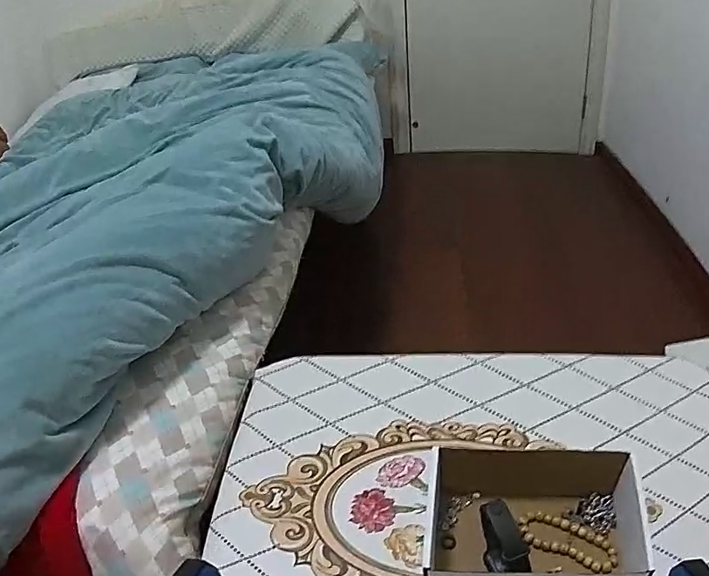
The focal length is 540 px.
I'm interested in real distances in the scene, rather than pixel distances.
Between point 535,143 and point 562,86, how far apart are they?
1.034 feet

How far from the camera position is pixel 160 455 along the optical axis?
1.737 ft

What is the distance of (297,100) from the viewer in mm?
1357

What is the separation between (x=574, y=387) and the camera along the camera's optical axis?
1.876 feet

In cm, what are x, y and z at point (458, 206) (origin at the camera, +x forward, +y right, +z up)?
(196.5, 37.6, 31.3)

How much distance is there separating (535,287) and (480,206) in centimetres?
54.7

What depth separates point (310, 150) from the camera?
0.960 meters

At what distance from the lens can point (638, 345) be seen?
125.9 centimetres

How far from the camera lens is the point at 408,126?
2404mm

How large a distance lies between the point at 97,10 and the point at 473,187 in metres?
1.945

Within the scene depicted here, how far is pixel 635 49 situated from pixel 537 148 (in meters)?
0.733

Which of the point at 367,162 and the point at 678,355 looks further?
the point at 367,162

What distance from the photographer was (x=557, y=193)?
2.013 m

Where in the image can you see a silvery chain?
[597,510]

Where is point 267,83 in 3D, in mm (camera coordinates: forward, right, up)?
(1489, -269, 609)

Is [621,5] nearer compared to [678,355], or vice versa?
[678,355]

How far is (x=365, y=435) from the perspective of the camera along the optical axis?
1.817 feet

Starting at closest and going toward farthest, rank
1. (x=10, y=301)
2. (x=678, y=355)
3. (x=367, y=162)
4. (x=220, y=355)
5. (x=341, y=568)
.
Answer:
(x=341, y=568)
(x=10, y=301)
(x=220, y=355)
(x=678, y=355)
(x=367, y=162)

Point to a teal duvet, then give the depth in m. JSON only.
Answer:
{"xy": [25, 303], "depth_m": 0.512}

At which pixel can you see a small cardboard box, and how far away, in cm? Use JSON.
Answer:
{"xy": [541, 525], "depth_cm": 43.2}
